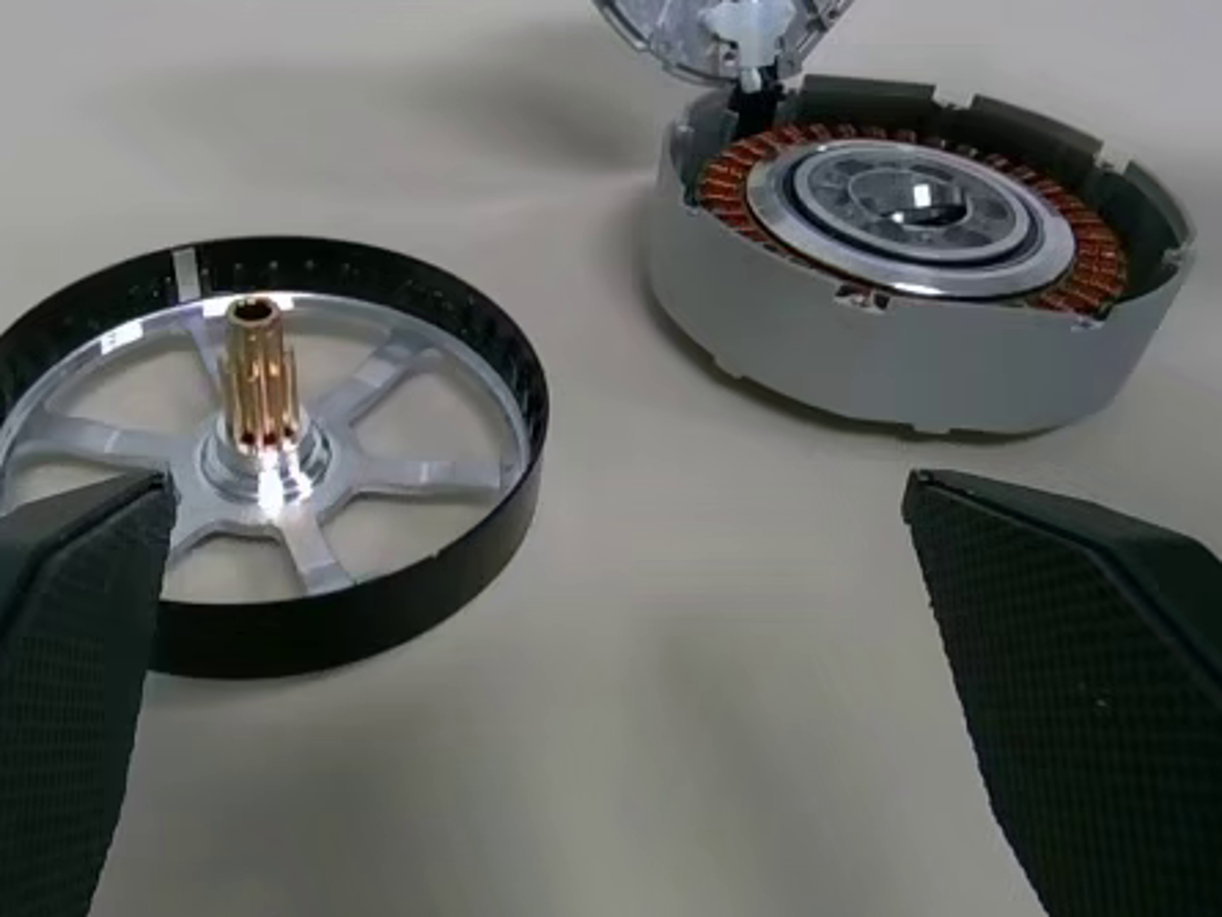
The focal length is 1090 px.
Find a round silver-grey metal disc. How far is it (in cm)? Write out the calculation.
Pixel: (904, 218)
Edge pixels: (748, 178), (1073, 259)
Span in the image = √((1073 - 748)² + (259 - 178)²) = 335 px
Real span ≈ 5.8 cm
Depth = focal length · real span / span in the image = 1090 · 5.8 / 335 = 18.9 cm
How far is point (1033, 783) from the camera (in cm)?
8.3
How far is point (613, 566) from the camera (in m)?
0.16
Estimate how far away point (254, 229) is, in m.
0.23
